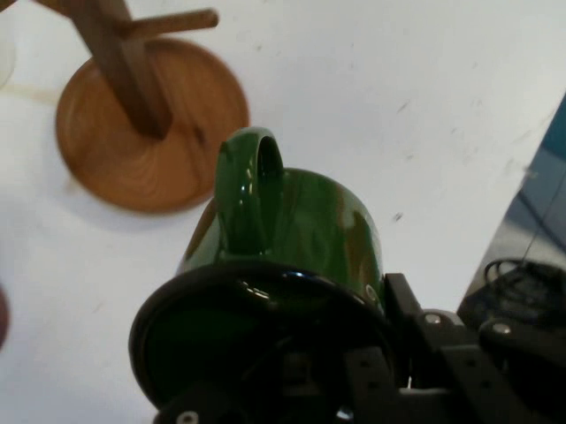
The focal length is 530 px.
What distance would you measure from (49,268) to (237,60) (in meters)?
0.225

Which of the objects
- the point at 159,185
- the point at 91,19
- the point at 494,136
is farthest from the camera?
the point at 494,136

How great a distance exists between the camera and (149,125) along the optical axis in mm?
393

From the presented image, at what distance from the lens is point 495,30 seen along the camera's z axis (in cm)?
46.9

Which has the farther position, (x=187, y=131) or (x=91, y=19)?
(x=187, y=131)

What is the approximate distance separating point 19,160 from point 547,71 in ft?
1.446

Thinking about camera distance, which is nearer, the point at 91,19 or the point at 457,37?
the point at 91,19

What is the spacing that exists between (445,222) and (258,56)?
0.208 metres

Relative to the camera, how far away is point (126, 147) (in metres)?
0.414

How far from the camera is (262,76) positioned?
17.77 inches

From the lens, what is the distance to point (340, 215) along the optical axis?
0.175 metres

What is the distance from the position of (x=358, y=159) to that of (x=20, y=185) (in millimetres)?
266

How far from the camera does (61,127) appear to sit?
16.29 inches

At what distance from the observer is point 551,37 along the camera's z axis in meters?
0.468

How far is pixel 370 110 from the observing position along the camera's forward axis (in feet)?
1.455

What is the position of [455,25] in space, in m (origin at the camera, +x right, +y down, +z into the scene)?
(0.149, -0.163, 0.470)

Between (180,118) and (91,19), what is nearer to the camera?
(91,19)

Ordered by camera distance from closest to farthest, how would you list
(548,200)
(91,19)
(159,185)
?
(91,19), (159,185), (548,200)

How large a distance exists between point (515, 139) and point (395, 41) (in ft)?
0.425

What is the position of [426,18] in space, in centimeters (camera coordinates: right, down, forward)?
(12.5, -17.0, 47.2)

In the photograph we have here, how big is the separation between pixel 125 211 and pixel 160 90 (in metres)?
0.100

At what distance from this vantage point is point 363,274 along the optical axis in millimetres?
155

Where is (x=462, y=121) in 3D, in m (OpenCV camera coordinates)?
(0.147, -0.074, 0.442)
